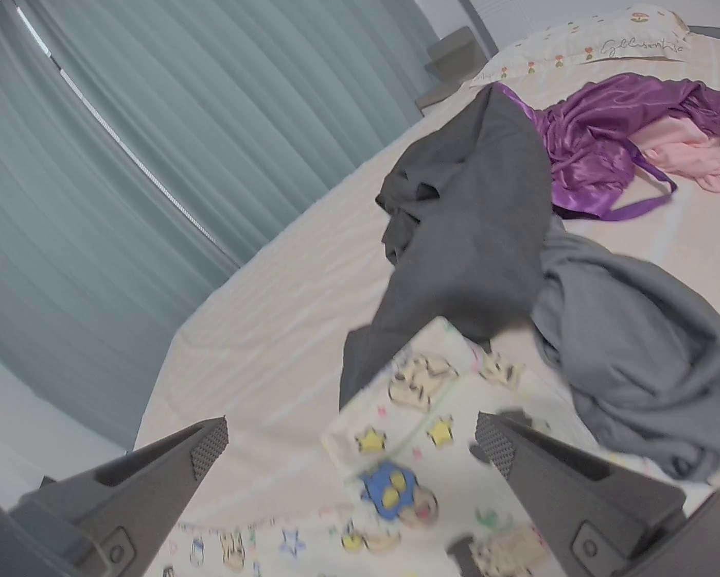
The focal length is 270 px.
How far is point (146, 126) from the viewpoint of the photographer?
83.5 centimetres

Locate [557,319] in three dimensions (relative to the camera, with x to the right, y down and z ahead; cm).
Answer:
(11.2, 1.7, 13.2)

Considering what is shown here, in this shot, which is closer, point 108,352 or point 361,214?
point 361,214

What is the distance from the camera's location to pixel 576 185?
224mm

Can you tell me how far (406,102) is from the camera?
127.6cm

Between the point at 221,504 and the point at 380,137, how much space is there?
1.464 m

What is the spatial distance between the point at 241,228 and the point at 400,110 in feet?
3.413

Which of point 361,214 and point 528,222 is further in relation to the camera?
point 361,214

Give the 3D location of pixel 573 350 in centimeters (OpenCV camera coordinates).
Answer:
(11.2, 3.2, 11.6)

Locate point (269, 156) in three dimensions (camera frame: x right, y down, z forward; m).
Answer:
(-0.407, -0.600, 1.096)

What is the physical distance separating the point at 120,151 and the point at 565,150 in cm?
147.9

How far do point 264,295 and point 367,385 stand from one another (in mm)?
454

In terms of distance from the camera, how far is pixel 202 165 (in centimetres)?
99.7

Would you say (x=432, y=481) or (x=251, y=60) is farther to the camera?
(x=251, y=60)

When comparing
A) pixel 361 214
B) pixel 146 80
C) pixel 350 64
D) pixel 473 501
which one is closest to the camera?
pixel 473 501

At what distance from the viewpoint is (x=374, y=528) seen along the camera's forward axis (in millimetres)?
141

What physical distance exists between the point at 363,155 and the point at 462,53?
2.530ft

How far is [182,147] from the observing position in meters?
0.934

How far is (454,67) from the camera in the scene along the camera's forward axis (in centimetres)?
115.0

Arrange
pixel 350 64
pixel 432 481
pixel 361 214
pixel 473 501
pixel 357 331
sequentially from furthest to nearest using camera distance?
pixel 350 64
pixel 361 214
pixel 357 331
pixel 432 481
pixel 473 501

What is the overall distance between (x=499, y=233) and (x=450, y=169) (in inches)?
3.53

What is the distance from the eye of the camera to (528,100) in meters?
0.478

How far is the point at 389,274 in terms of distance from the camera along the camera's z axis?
34.9cm
